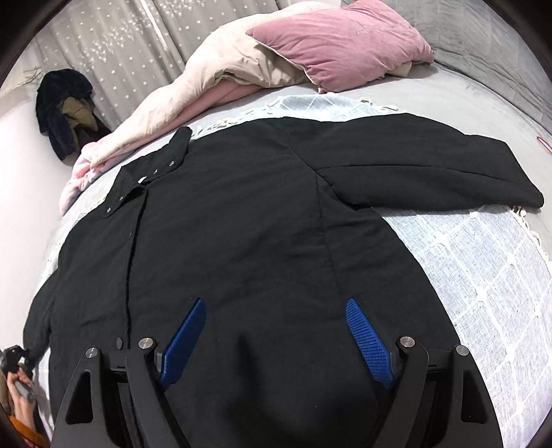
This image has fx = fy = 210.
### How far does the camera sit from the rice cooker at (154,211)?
no rice cooker in this image

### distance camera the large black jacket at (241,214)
8.6 inches

